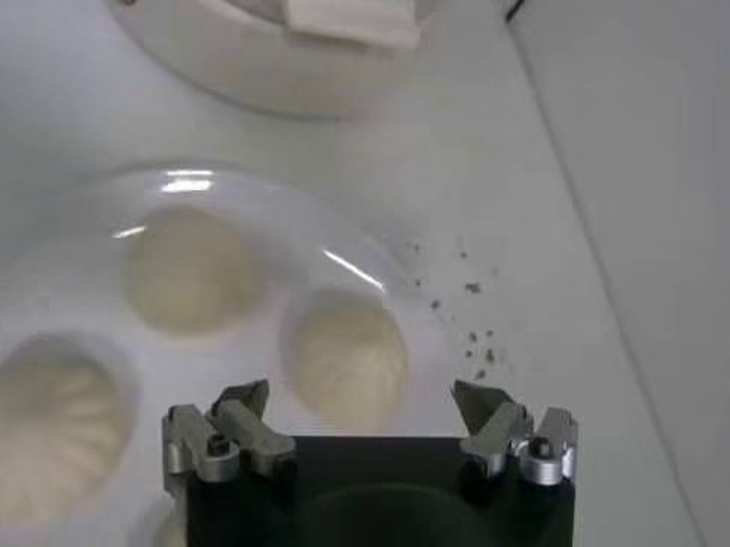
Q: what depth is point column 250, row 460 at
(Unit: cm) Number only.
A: 15.0
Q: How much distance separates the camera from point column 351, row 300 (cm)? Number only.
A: 34.8
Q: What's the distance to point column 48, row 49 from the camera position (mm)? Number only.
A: 335
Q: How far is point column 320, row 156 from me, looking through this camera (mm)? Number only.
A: 394
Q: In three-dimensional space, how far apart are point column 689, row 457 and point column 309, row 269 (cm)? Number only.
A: 35.0
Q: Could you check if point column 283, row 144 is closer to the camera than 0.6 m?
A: yep
